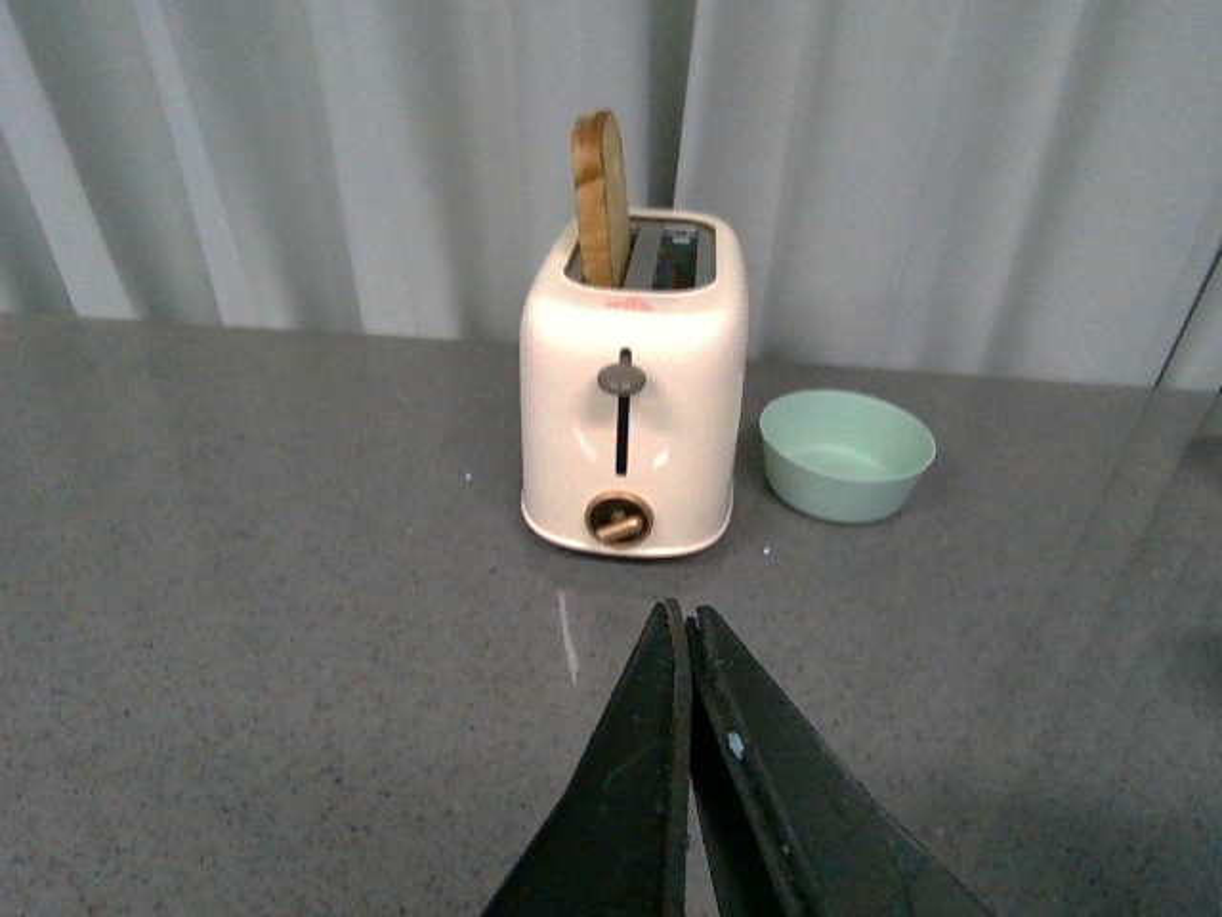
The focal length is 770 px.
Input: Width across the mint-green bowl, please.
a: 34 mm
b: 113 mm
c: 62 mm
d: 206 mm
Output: b
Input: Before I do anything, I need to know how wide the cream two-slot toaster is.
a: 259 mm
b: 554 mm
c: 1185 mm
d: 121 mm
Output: d
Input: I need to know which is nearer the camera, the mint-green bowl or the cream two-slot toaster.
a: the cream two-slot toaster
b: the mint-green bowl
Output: a
